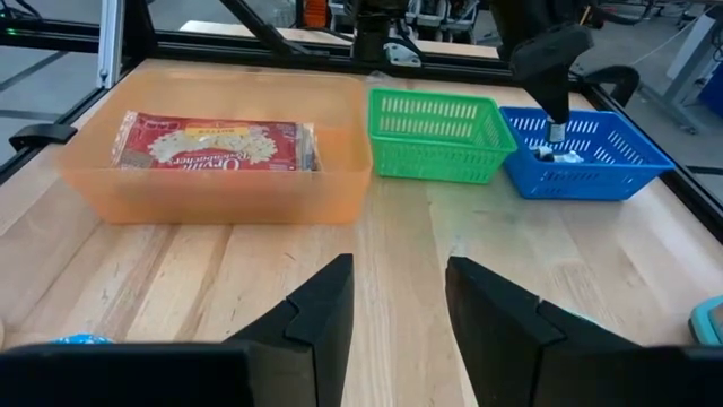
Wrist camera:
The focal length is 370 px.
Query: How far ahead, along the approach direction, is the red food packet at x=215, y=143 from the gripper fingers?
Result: About 257 mm, forward only.
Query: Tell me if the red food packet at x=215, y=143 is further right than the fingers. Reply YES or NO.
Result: NO
